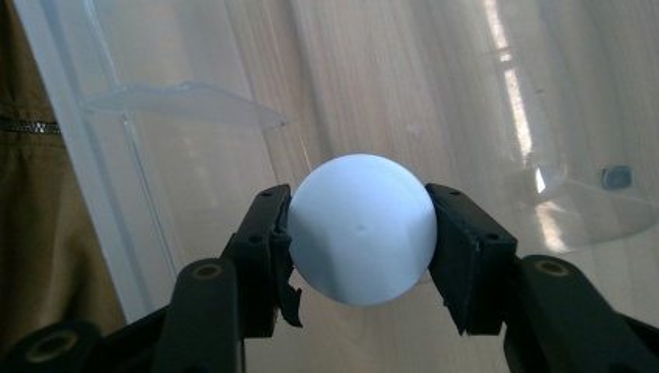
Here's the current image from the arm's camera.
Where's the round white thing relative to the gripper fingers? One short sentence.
It's held between the two black gripper fingers.
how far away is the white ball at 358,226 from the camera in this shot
0.087 m
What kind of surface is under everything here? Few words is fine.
A light wood-grain surface
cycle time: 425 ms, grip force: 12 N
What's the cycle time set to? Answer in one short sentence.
The cycle time is 425 ms.
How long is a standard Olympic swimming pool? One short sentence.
An Olympic swimming pool is 50 metres long.
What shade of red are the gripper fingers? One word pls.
Black
